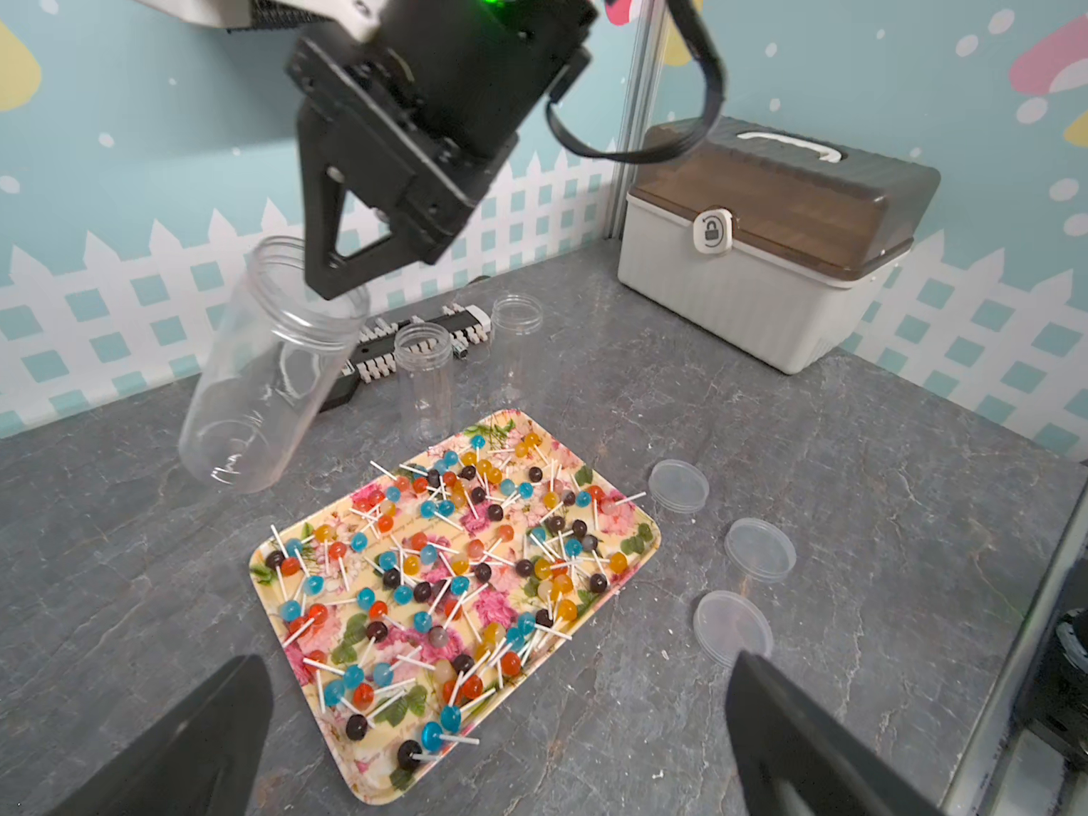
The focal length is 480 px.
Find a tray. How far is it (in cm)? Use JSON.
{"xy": [373, 780], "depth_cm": 28.9}
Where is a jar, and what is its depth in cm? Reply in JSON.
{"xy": [247, 385], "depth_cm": 21.1}
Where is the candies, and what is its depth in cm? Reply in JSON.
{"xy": [446, 584], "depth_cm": 38.2}
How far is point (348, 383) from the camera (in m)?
0.55
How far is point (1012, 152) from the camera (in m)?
0.52
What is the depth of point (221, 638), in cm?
35.1
